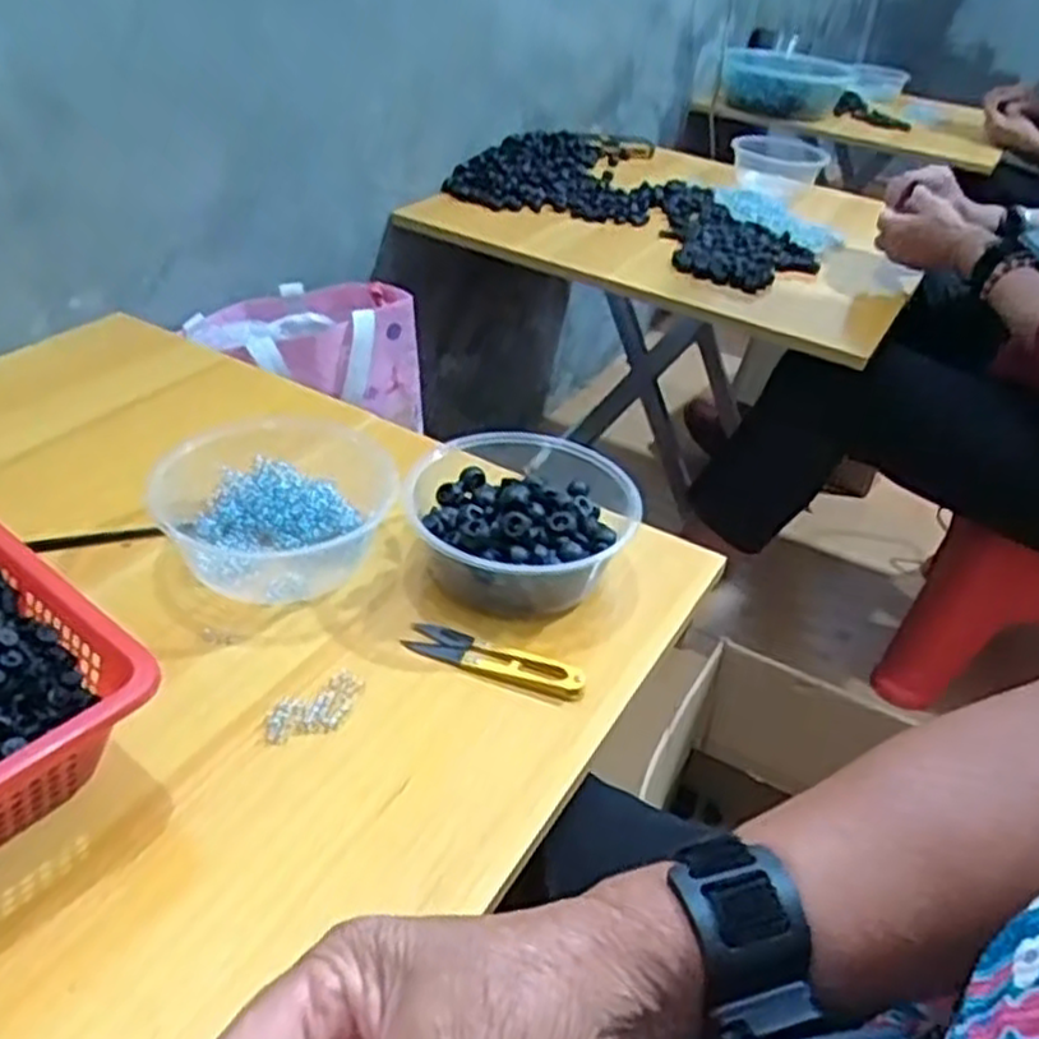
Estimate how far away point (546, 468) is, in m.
0.542
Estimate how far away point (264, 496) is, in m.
0.539
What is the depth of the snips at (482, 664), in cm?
52.0
